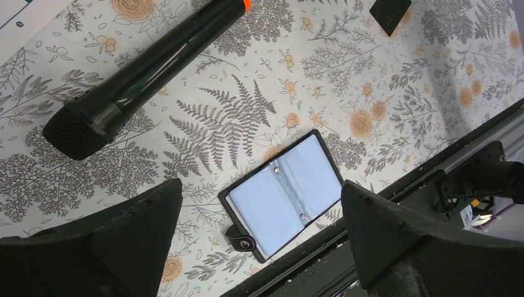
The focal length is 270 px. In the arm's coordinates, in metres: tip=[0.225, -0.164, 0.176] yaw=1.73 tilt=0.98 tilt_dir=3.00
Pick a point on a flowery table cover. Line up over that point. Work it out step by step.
Flowery table cover: at (304, 69)
Where the gripper would land: (203, 173)
Gap right in the picture ~ 0.131 m
Gap up in the picture ~ 0.137 m
Picture right, in the arm's axes = (cos(yaw), sin(yaw)) = (cos(1.73), sin(1.73)) = (-0.159, 0.987)
Picture up, in the arm's axes = (-sin(yaw), cos(yaw)) = (-0.987, -0.159)
Move = gap right * picture right + gap up * picture up = 0.131 * (-0.159, 0.987) + 0.137 * (-0.987, -0.159) = (-0.156, 0.108) m
Goal = tip + move = (0.225, -0.164) + (-0.156, 0.108) = (0.069, -0.056) m
Length of the move = sqrt((-0.156)**2 + 0.108**2) = 0.190 m
Already lined up (within 0.02 m)? 0.190 >= 0.02, so no
